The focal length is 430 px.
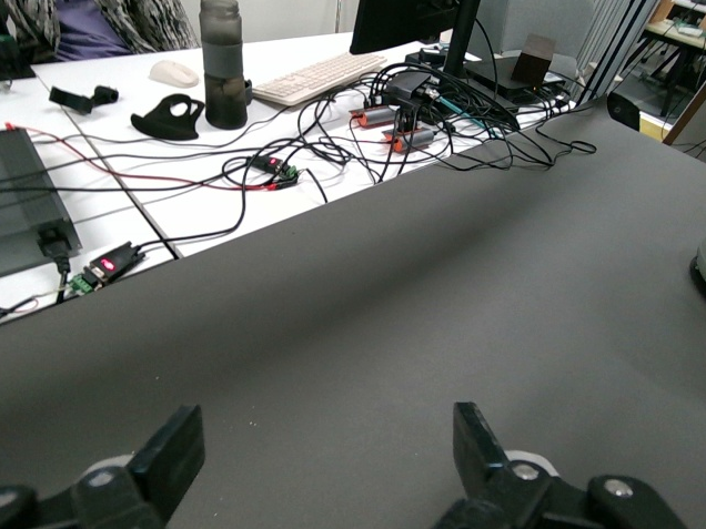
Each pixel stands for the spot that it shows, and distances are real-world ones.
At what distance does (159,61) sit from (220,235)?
65.2 cm

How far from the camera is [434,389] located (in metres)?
0.481

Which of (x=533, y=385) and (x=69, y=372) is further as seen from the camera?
(x=533, y=385)

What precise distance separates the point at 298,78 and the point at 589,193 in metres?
0.692

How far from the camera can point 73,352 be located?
0.452 meters

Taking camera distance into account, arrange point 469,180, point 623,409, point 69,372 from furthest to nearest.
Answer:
point 469,180 → point 623,409 → point 69,372

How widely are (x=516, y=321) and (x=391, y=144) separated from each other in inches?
17.60

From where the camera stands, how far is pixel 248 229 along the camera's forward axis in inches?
25.09

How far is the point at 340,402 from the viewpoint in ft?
1.492

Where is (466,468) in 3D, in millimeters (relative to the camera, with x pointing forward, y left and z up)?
(134, -36, -64)

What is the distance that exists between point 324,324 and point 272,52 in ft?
3.038

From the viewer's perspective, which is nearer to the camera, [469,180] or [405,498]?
[405,498]

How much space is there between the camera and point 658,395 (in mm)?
519

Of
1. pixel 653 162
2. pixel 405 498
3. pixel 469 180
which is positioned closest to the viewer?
pixel 405 498

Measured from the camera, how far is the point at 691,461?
46.0 centimetres

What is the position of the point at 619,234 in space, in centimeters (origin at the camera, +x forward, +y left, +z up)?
(76.2, -47.9, 5.4)

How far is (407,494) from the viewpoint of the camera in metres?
0.396

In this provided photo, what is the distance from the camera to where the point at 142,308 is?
50.4 centimetres

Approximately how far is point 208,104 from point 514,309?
2.173 ft

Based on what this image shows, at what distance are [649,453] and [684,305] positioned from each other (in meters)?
0.299

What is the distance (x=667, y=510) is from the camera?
0.294ft

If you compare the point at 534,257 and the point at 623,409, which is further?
the point at 534,257

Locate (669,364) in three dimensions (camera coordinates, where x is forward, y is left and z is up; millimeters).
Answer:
(557, -418, -132)
